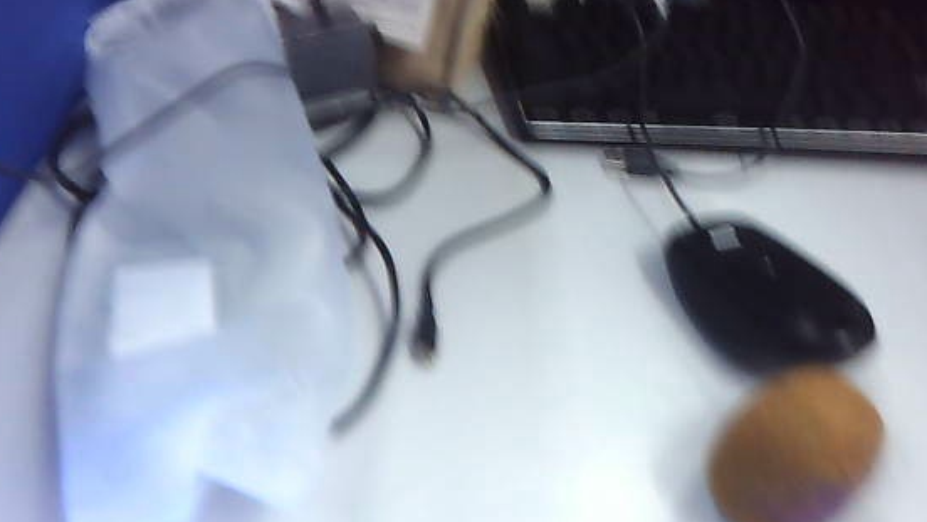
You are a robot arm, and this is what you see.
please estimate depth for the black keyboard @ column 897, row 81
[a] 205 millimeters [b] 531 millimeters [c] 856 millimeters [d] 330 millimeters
b
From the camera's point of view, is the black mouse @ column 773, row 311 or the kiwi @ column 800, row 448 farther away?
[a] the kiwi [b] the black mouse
b
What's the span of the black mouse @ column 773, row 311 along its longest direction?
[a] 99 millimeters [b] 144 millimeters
a
